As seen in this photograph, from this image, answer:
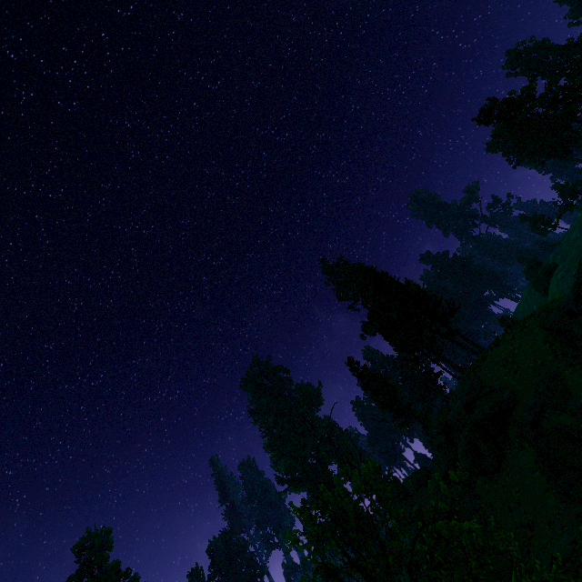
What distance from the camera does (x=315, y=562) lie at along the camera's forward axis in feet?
30.6

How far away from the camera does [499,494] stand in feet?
68.5

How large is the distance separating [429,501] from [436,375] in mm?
13859

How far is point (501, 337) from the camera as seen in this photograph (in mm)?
23312

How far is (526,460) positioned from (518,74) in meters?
91.7

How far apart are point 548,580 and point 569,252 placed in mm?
69717

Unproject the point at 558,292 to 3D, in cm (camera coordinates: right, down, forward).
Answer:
(4653, 24, 5056)

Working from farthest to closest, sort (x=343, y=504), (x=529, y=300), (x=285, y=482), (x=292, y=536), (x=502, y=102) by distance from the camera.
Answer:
(x=285, y=482)
(x=529, y=300)
(x=502, y=102)
(x=343, y=504)
(x=292, y=536)

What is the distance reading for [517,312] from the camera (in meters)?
73.4

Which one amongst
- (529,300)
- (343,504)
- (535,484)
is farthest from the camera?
(529,300)

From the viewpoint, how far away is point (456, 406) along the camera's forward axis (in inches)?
950

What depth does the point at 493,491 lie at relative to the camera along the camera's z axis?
71.2 ft

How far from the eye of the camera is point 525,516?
18.1 meters

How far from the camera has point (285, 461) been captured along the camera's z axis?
7481 cm

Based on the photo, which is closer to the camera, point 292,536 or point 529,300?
point 292,536

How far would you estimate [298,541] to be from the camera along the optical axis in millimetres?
7215

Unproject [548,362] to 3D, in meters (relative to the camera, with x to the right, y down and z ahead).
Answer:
(16.36, 4.53, 18.47)

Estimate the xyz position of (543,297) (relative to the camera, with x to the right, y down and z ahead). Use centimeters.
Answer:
(5312, 144, 6125)

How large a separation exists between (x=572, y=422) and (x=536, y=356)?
14.6ft

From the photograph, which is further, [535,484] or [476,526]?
[535,484]

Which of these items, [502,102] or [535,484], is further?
[502,102]

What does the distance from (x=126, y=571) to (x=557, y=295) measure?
110 m

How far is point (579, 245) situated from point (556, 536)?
58.1m
